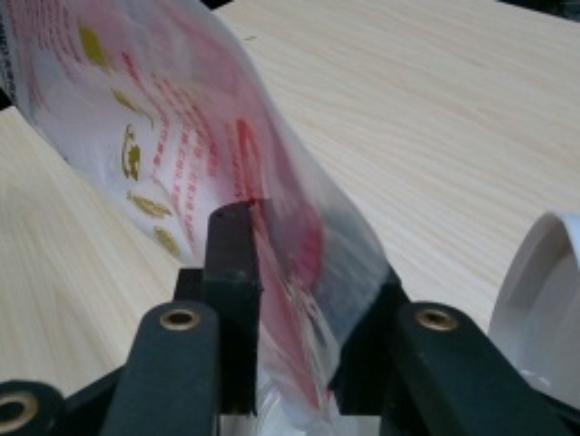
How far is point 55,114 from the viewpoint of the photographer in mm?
159

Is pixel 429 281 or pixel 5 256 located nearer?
pixel 429 281

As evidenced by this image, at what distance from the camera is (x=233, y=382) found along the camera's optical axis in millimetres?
75

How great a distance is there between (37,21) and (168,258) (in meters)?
0.23

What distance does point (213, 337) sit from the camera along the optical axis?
0.208 feet

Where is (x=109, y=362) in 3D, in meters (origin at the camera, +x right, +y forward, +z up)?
(-0.114, 0.300, -0.091)

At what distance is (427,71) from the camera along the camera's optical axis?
47.7 cm

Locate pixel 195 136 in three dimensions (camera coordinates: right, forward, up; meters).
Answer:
(-0.023, 0.119, 0.020)

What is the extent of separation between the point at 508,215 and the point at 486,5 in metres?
0.31

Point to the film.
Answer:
(211, 154)

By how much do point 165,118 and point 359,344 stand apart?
0.254ft

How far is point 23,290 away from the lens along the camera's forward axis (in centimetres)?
34.7

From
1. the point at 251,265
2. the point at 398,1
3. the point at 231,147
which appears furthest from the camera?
the point at 398,1

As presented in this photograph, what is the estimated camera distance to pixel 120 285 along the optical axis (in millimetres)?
341

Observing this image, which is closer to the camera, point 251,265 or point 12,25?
point 251,265

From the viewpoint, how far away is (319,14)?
587 millimetres

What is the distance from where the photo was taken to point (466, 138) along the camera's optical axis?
0.40m

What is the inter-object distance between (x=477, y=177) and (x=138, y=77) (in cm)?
30.7
